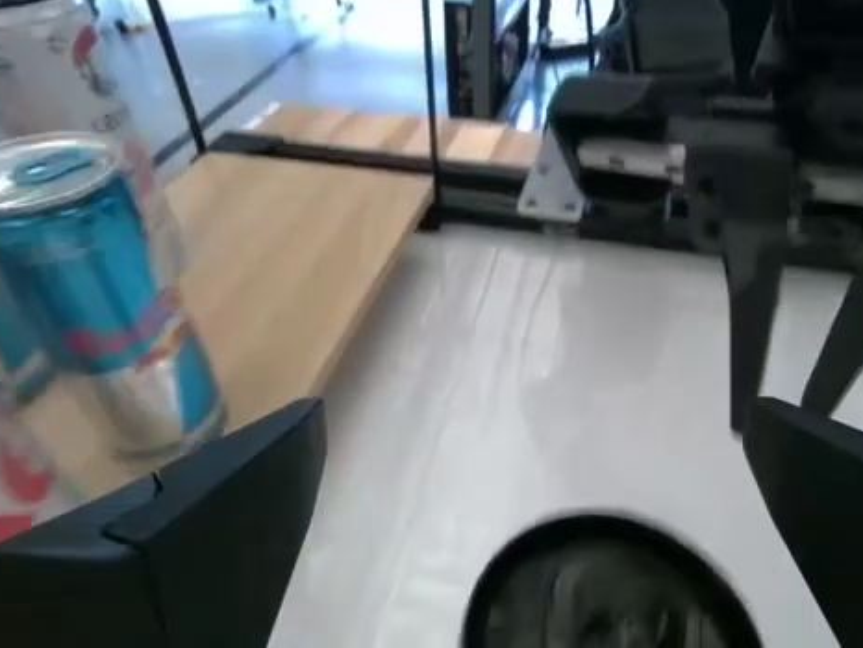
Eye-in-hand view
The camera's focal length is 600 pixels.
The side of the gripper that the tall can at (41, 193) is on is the left.
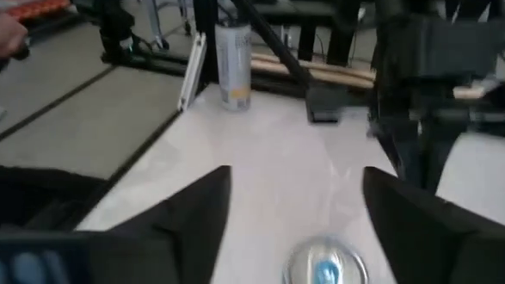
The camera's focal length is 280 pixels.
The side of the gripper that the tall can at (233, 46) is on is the left.
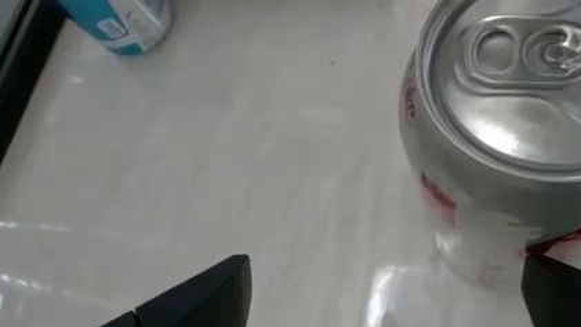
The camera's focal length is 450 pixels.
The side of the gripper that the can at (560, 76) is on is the right.
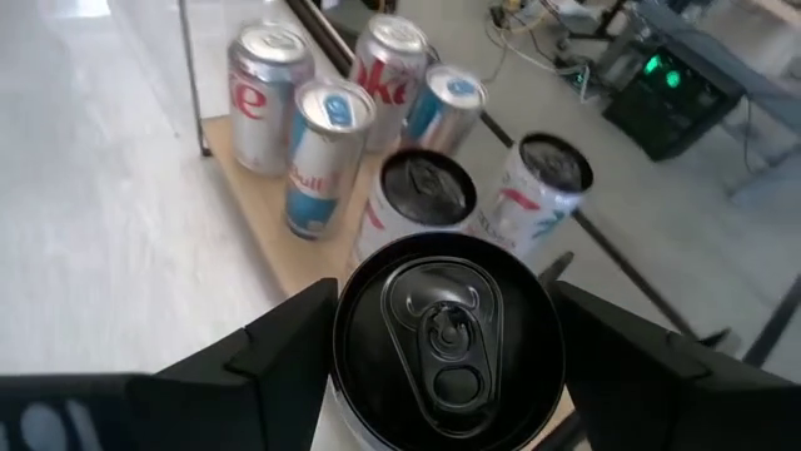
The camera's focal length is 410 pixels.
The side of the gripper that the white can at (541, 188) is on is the right.
